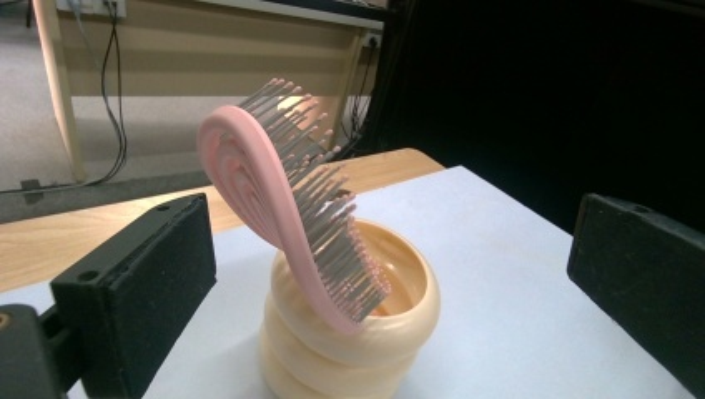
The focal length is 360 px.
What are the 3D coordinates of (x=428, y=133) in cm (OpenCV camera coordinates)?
(31.1, -27.0, 148.1)

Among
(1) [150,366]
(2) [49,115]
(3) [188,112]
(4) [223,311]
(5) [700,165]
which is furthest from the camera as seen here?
(3) [188,112]

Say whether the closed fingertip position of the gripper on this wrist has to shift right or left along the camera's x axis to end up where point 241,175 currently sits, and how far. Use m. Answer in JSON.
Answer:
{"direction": "left", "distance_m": 0.047}

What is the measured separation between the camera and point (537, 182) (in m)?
1.19

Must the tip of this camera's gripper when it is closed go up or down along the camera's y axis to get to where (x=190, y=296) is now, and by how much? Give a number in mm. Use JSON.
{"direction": "down", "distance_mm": 20}

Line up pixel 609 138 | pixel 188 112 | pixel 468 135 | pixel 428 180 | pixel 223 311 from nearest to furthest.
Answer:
pixel 223 311 → pixel 428 180 → pixel 609 138 → pixel 468 135 → pixel 188 112

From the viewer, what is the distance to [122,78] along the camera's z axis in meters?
1.24

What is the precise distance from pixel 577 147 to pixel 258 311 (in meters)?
1.13

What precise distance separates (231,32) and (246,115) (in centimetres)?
148.9

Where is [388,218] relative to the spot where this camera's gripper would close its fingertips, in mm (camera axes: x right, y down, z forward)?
(34, 21, 329)

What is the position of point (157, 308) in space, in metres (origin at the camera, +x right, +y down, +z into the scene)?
(-0.038, 0.021, 0.069)

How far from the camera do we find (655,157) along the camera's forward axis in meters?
0.96

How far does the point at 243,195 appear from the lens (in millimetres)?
134

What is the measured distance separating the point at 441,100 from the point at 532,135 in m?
0.38

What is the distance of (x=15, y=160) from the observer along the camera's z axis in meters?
1.37

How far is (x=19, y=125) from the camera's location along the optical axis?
1.56 m

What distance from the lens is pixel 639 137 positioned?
977 millimetres

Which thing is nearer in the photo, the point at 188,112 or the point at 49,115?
the point at 49,115

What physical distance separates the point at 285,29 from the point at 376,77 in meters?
0.43

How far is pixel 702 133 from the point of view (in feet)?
2.92

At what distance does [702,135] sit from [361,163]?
915 mm

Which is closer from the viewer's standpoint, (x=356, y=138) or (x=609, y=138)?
(x=609, y=138)

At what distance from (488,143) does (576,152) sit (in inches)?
11.29

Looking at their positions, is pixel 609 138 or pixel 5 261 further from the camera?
pixel 609 138

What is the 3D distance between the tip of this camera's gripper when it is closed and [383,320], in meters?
0.09

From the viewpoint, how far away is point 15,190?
125.4 cm

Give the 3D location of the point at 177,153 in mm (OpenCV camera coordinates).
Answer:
(-820, -215, 1683)
